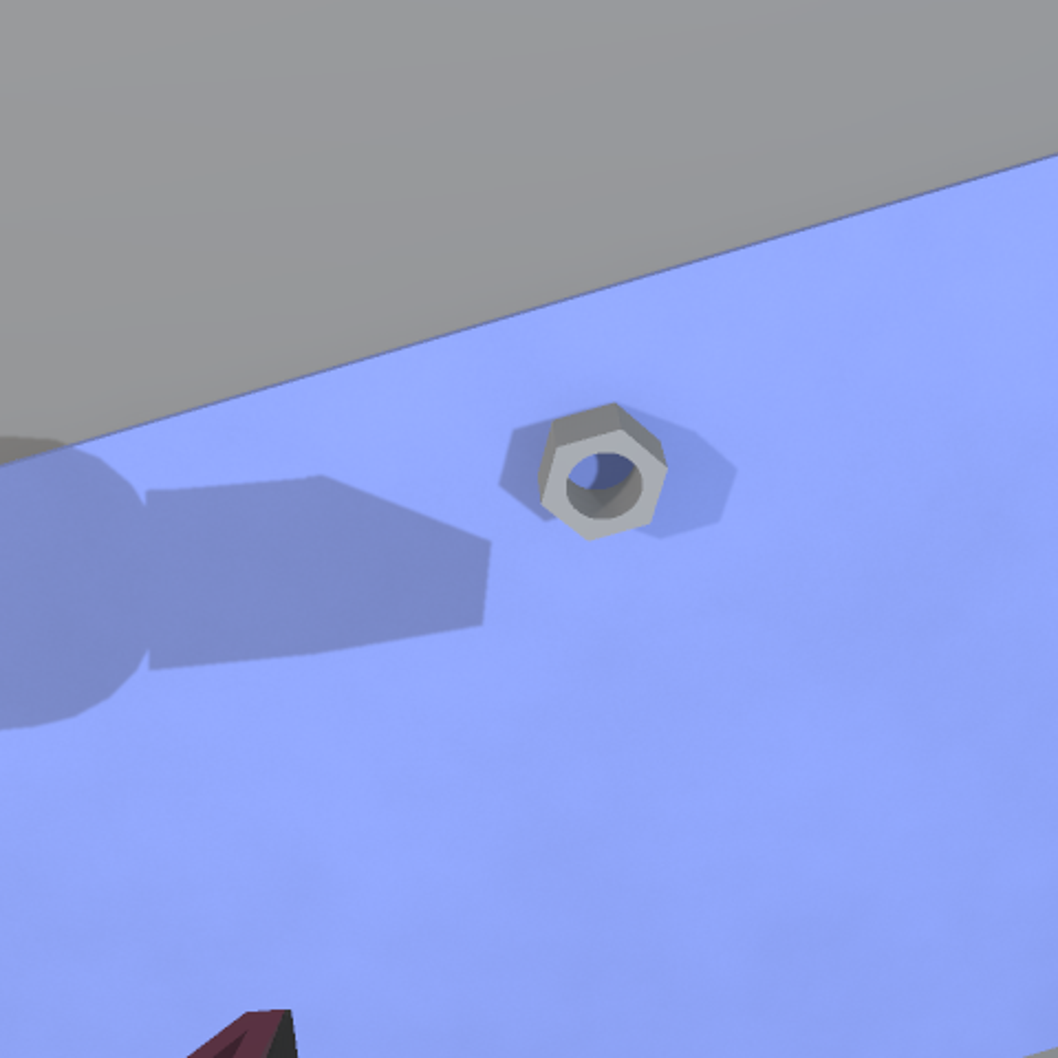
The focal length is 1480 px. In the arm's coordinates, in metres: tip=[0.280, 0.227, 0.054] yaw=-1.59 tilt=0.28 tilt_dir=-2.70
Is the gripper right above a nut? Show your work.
Nut: pixel (609, 503)
Where the gripper would land: (652, 479)
Error right in the image ≈ -0.008 m
Error up in the image ≈ -0.001 m
Image right, in the arm's axes = (cos(yaw), sin(yaw)) = (cos(-1.59), sin(-1.59)) = (-0.019, -1.000)
Image up, in the arm's axes = (-sin(yaw), cos(yaw)) = (1.000, -0.019)
Move = error right * image right + error up * image up = -0.008 * (-0.019, -1.000) + (-0.001) * (1.000, -0.019) = (-0.001, 0.008) m
Goal = tip + move = (0.280, 0.227) + (-0.001, 0.008) = (0.279, 0.235) m
Length of the move = sqrt((-0.001)^2 + 0.008^2) = 0.008 m
Lined up (within 0.02 m)? 0.008 < 0.02, so yes
